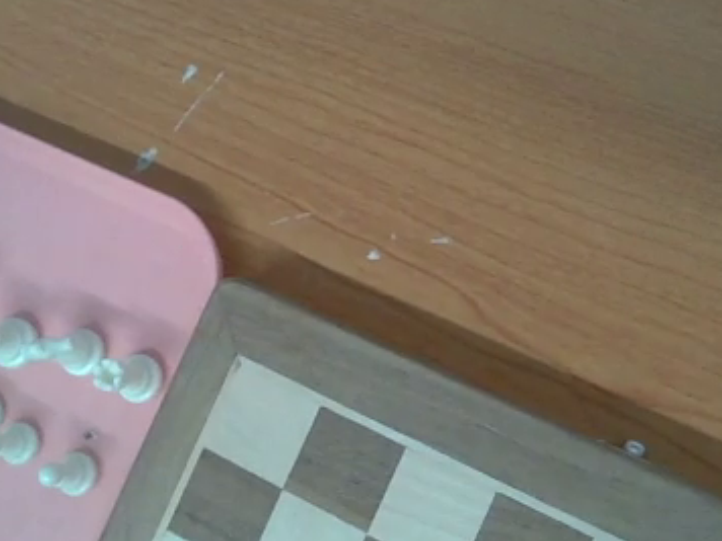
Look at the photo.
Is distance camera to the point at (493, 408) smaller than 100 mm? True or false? false
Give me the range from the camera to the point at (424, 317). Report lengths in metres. The depth is 0.278 m.
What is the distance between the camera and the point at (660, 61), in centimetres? Looks like 27.6 cm.
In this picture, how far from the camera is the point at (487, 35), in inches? It's 11.5 in away.
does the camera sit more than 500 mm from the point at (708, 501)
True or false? false
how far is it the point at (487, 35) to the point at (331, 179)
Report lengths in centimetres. Best guess: 7.6 cm.
